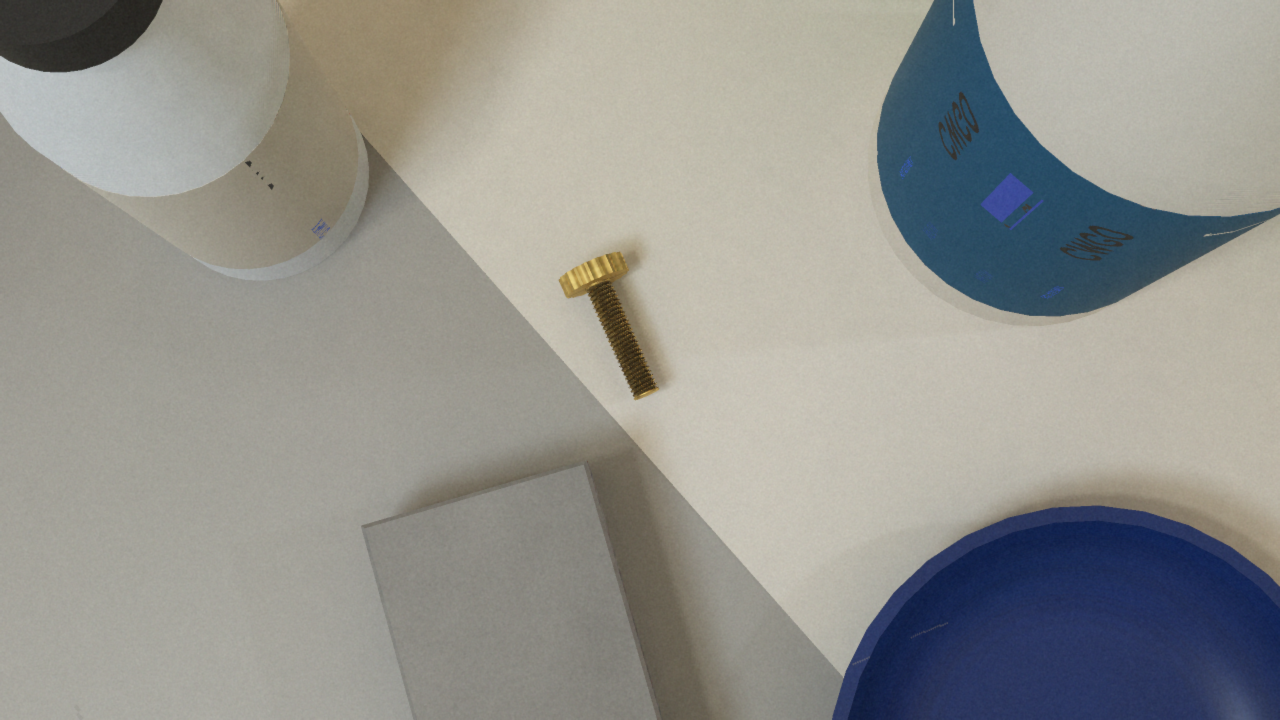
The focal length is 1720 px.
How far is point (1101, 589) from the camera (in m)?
0.353
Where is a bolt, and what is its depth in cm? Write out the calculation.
Pixel: (612, 316)
Edges: (587, 261), (647, 395)
Size in pixels = sqrt((647 - 587)^2 + (395 - 261)^2) = 147 px
Real size ≈ 3.0 cm
Distance from the camera = focal length * real size / size in pixels = 1720 * 3.0 / 147 = 35.1 cm
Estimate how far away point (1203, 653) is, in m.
0.352
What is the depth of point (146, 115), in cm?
25.6
